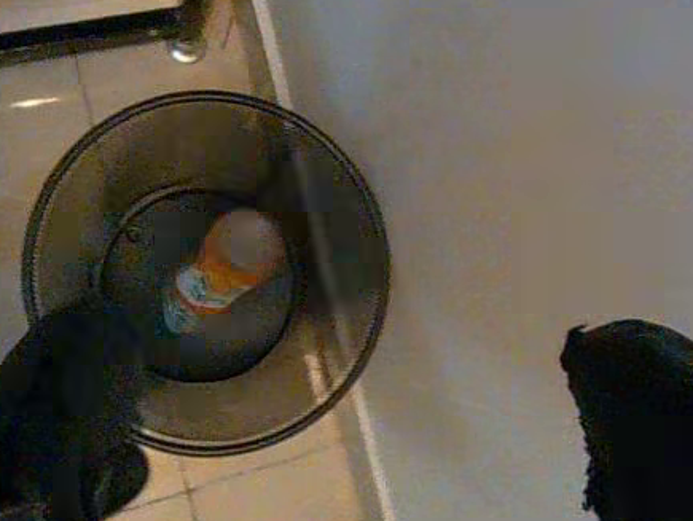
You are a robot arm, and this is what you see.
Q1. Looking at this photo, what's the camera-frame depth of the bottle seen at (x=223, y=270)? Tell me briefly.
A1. Around 19.9 inches.

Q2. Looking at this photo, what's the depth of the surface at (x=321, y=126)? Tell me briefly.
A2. Around 20.6 inches.

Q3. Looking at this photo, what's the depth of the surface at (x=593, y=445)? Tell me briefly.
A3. Around 3.7 inches.

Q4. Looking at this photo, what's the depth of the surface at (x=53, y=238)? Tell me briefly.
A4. Around 17.6 inches.

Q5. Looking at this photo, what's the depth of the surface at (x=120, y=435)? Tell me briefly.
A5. Around 3.2 inches.

